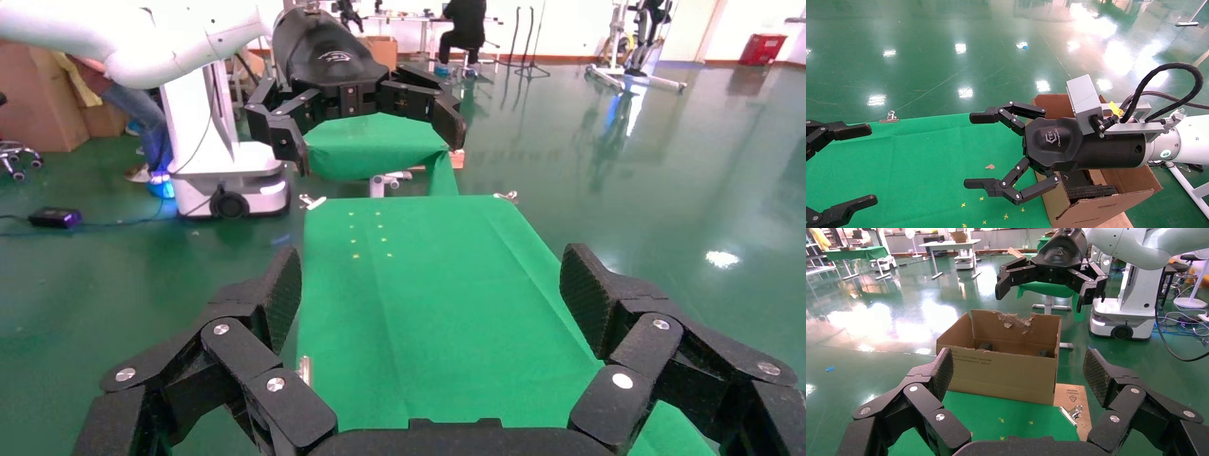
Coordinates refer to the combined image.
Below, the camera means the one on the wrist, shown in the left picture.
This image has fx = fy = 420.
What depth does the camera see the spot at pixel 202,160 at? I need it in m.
Looks like 2.01 meters.
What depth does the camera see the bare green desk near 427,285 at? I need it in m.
Looks like 0.84 meters.
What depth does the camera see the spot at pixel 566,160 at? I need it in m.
Looks like 2.82 meters.
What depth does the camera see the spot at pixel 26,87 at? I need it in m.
Looks like 2.54 meters.
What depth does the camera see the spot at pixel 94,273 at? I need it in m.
Looks like 1.71 meters.
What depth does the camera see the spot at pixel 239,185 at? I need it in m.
Looks like 2.05 meters.
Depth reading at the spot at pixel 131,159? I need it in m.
The spot at pixel 131,159 sits about 2.68 meters away.
